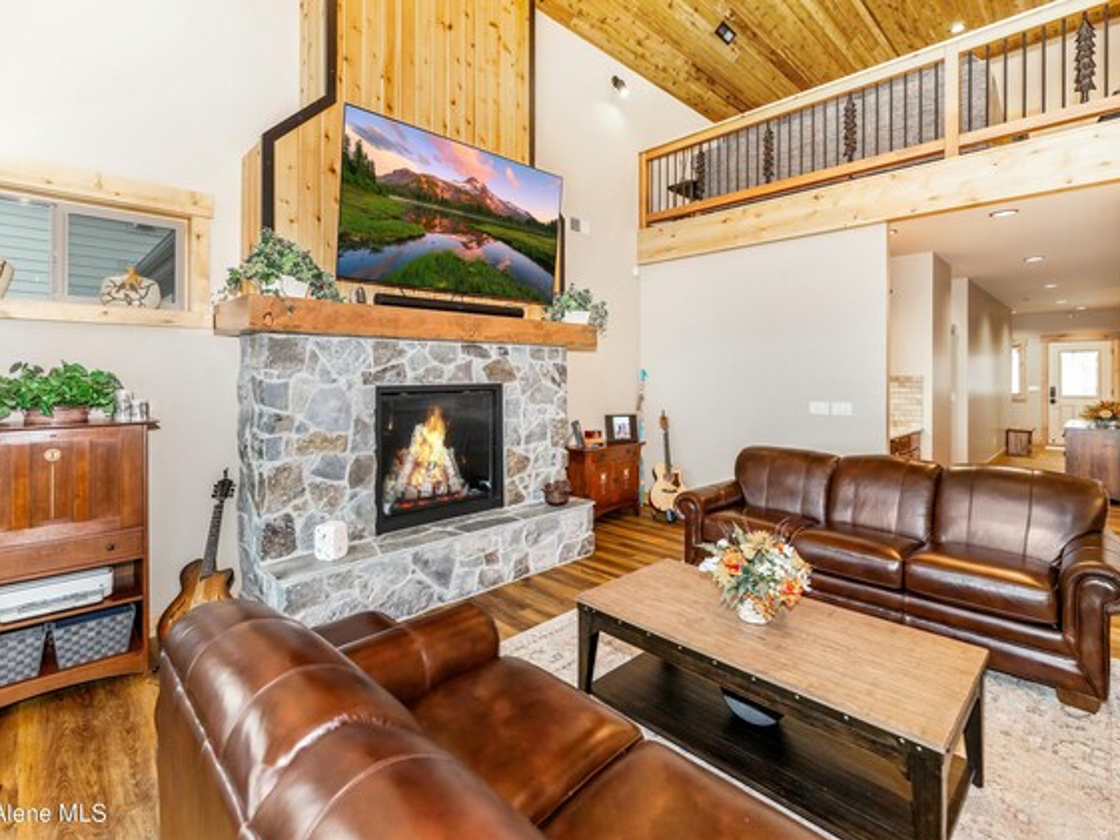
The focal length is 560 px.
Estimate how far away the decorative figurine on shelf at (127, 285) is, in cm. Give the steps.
Endpoints: (99, 290), (161, 290)
Actual size ≈ 33.2 cm
Size in the image = 161 - 99 = 62 px
Depth = focal length · actual size / size in the image = 560 · 33.2 / 62 = 299.9 cm
